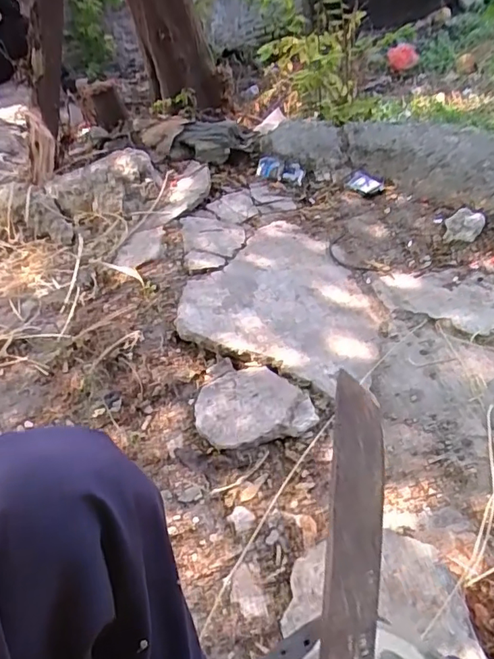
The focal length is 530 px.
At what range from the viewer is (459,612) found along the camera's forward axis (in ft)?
2.198

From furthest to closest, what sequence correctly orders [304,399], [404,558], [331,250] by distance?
1. [331,250]
2. [304,399]
3. [404,558]

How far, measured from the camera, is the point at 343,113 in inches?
80.06

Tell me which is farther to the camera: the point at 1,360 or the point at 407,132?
the point at 407,132

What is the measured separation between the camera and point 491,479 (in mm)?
881

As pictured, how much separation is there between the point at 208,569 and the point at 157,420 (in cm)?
32.2

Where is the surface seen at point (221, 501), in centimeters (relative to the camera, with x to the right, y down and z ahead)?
(-4.5, 29.5, 90.8)

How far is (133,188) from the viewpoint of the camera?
64.18 inches

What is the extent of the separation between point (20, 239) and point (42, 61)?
580 mm

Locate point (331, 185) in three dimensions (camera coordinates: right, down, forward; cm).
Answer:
(27.9, -47.5, 174.3)

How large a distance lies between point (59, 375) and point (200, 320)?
0.352m

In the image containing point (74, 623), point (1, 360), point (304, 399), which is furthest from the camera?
point (1, 360)

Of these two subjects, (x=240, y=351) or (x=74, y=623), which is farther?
(x=240, y=351)

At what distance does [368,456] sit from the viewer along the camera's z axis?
0.326 m

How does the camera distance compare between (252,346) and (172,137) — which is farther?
(172,137)

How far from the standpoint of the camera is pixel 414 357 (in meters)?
1.114

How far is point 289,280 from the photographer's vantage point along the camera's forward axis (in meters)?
1.323

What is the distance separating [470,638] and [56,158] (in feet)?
6.066

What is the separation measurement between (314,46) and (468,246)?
4.611 feet

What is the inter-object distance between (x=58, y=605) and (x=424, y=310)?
1075mm

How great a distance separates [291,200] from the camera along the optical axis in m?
1.685

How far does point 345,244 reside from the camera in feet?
4.851

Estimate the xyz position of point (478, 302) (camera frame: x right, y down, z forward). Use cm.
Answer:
(53.6, -6.2, 122.2)
